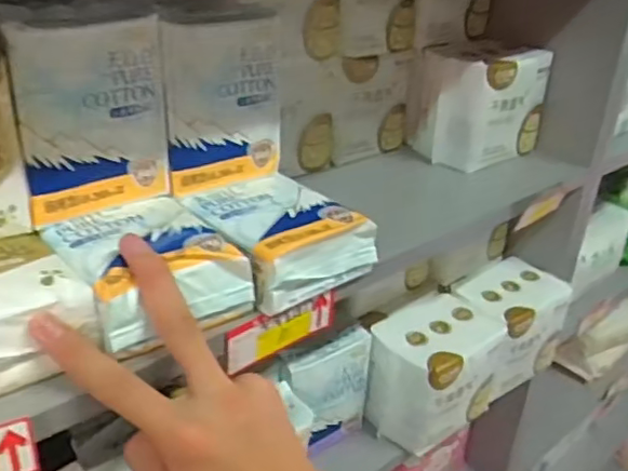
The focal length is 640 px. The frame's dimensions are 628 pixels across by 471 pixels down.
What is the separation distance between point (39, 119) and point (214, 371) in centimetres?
17.2

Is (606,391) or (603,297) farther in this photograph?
(606,391)

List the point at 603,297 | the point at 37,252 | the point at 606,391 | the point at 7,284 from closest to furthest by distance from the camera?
the point at 7,284
the point at 37,252
the point at 603,297
the point at 606,391

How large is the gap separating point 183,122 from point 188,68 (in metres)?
0.035

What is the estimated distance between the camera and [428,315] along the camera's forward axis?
25.68 inches

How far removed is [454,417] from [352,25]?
0.383 m

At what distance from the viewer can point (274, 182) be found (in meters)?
0.483

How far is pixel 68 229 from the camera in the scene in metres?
0.387

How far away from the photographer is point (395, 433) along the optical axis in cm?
62.1

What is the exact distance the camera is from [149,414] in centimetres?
32.5

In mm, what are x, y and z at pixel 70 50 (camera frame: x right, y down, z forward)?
(-136, -103, 359)

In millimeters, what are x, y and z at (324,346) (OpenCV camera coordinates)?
(10, 99, 574)

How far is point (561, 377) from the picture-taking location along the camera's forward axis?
3.666ft

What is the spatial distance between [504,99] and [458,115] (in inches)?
1.81

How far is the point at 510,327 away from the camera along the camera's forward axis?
2.139ft

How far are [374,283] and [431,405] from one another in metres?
0.126

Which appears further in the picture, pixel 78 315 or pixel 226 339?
pixel 226 339

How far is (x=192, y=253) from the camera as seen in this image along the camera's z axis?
370 millimetres

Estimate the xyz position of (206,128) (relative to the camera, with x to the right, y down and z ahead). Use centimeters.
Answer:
(-7.4, -7.4, 44.2)

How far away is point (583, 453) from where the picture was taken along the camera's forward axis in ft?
4.153

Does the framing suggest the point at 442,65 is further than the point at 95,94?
Yes

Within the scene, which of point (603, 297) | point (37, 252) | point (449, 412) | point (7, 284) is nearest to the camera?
point (7, 284)

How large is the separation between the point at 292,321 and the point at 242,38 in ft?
0.634
